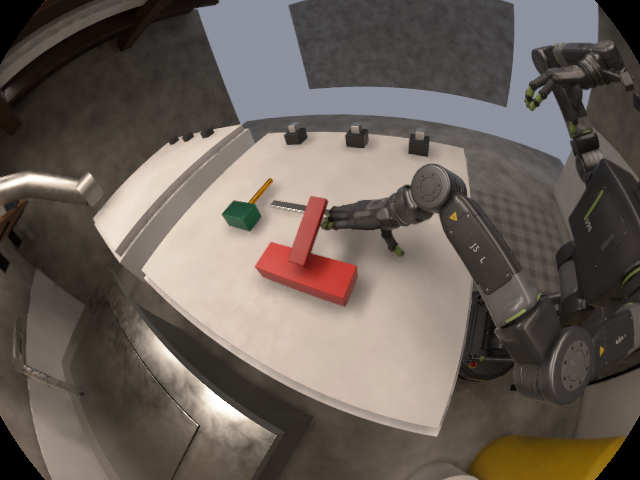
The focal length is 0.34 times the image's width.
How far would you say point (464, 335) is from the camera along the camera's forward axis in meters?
0.313

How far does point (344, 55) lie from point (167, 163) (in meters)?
5.507

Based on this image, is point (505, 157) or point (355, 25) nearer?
point (505, 157)

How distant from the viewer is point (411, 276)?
16.16 inches

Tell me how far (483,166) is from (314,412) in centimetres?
291.1

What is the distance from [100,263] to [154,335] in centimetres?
258.4

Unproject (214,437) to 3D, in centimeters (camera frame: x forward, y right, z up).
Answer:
(36.9, -28.2, -52.8)

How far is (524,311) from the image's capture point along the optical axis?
15.5 centimetres

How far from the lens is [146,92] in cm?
180.6

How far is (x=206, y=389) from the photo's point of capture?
1.519ft

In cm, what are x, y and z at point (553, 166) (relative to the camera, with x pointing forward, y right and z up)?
(181.6, 351.5, 110.6)

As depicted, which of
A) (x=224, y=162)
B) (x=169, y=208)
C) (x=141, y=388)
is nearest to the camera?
(x=141, y=388)

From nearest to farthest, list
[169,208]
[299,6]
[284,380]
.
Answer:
[284,380]
[169,208]
[299,6]

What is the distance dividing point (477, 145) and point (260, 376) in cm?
354.8

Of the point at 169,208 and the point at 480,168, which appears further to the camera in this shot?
the point at 480,168

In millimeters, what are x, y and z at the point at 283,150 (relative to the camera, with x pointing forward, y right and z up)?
(844, -150, 367)

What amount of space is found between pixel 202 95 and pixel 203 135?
2.587m

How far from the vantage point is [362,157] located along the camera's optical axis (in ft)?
2.305

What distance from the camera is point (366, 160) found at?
687 mm

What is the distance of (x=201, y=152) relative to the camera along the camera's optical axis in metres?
0.930

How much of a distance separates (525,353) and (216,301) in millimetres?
565

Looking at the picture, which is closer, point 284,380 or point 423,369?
point 423,369

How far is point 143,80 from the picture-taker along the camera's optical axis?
5.511 ft
